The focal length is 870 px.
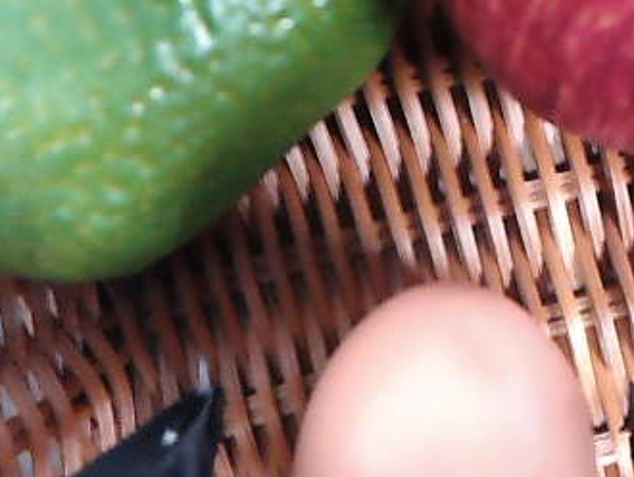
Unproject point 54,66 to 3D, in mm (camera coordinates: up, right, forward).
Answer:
(18, -27, 94)

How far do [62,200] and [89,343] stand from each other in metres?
0.051

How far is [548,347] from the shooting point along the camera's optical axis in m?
0.117

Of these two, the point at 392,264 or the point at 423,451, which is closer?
the point at 423,451

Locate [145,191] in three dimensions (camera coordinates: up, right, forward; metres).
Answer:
(0.006, -0.020, 0.104)

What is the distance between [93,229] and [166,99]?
1.9 cm

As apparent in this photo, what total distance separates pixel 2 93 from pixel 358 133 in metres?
0.062

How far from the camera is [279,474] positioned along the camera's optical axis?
15.2cm

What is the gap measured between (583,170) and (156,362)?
78 millimetres

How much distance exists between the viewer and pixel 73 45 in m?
0.094

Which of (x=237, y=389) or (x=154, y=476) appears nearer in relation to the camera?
(x=154, y=476)

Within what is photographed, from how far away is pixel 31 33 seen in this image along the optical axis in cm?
9.4

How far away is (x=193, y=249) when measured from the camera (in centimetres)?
15.0

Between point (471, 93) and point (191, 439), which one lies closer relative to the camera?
point (191, 439)

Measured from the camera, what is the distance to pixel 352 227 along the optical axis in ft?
0.483

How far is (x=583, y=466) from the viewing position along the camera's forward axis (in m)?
0.113

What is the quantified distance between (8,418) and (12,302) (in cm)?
1.7

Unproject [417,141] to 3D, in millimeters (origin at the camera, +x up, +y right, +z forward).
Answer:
(16, 16, 142)

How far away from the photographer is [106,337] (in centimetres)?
15.2

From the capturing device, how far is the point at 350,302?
5.76 inches

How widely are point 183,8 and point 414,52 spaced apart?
56 millimetres
